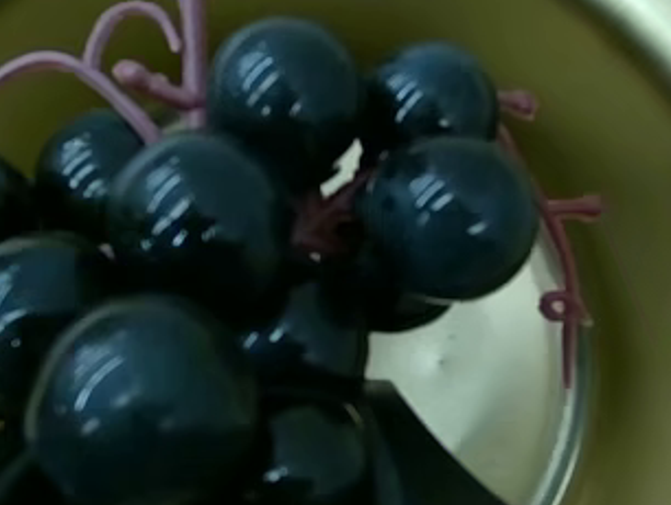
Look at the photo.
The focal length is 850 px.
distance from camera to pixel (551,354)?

The distance between the lens and pixel (551,354) is 0.186m.

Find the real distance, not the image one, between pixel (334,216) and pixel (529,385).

The 3D distance between pixel (334,216) and pixel (529,385) comes to 0.096m.

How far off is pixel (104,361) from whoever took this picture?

Measured from the camera, pixel (104,361) is 0.080m away.

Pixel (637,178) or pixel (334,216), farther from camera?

Checking pixel (637,178) against pixel (334,216), the farther from the camera turns out to be pixel (637,178).

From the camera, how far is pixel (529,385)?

The z-distance from the camera to pixel (529,385) is 0.186m.

